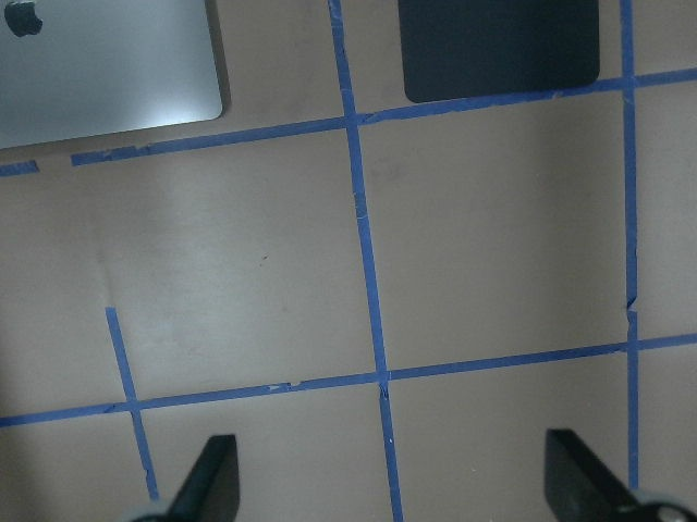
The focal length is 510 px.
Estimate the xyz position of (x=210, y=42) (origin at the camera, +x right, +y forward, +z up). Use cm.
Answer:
(-11.5, 41.6, 18.1)

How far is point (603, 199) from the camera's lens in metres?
0.446

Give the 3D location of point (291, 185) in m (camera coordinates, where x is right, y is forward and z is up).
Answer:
(-0.051, 0.444, 0.068)

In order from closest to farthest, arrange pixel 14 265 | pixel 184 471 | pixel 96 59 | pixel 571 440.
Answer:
pixel 571 440
pixel 96 59
pixel 14 265
pixel 184 471

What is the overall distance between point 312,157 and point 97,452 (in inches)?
14.17

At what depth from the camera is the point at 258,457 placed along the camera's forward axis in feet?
1.646

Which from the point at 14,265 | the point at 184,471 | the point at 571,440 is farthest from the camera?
the point at 184,471

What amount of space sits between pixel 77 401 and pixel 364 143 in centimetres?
36.7

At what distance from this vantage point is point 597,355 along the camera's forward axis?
0.478 m

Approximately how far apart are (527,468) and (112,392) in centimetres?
41.3

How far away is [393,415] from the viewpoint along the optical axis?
19.37 inches

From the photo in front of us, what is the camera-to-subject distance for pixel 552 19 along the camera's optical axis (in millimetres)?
413

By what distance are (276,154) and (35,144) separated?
8.21 inches

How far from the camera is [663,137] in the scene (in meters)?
0.434

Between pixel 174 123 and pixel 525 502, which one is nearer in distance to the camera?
pixel 174 123

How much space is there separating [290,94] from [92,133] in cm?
17.4

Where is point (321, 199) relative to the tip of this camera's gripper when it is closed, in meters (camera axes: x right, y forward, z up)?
(-0.037, 0.286, 0.114)

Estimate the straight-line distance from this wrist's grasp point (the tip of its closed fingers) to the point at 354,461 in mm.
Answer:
370

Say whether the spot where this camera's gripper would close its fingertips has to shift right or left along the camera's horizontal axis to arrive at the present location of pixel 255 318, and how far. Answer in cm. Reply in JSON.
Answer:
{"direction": "left", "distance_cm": 10.0}

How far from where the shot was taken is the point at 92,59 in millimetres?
419

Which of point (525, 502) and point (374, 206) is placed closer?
point (374, 206)

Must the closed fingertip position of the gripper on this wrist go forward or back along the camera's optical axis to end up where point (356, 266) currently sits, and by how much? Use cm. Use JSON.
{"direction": "forward", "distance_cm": 29.9}

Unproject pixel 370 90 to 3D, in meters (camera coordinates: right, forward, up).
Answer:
(0.018, 0.427, 0.145)

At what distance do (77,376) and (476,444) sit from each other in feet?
1.282

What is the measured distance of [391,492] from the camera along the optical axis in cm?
51.0

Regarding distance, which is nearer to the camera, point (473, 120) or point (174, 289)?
point (473, 120)

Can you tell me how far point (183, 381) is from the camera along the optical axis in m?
0.482
